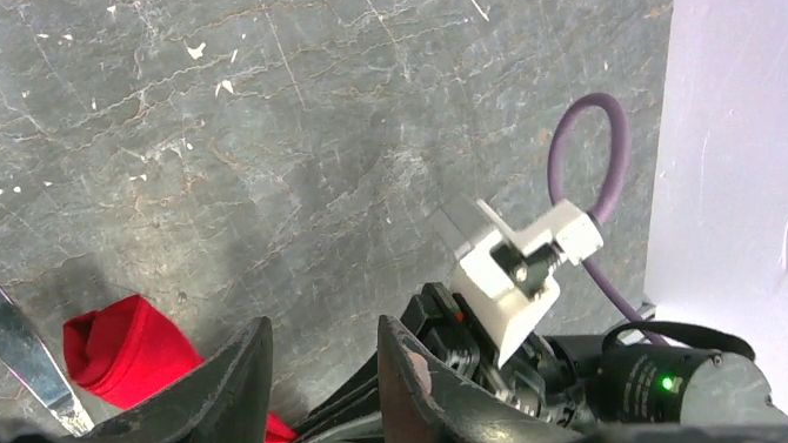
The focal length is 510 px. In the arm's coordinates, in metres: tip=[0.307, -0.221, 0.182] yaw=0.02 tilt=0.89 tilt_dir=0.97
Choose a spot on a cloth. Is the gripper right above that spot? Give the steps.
Cloth: pixel (132, 354)
Going straight down, the gripper lands at: (145, 246)
Offset right in the picture ~ -0.030 m
Offset up in the picture ~ -0.034 m
Picture right, in the arm's axes = (cos(yaw), sin(yaw)) = (cos(0.02), sin(0.02)) = (1.000, 0.020)
Picture up, in the arm's axes = (-sin(yaw), cos(yaw)) = (-0.020, 1.000)
Move = offset right * picture right + offset up * picture up = -0.030 * (1.000, 0.020) + (-0.034) * (-0.020, 1.000) = (-0.029, -0.035) m
New position = tip + move = (0.307, -0.221) + (-0.029, -0.035) = (0.278, -0.256) m
Length of the move = sqrt((-0.029)**2 + (-0.035)**2) = 0.045 m
Lined up (within 0.02 m)? 0.045 >= 0.02, so no
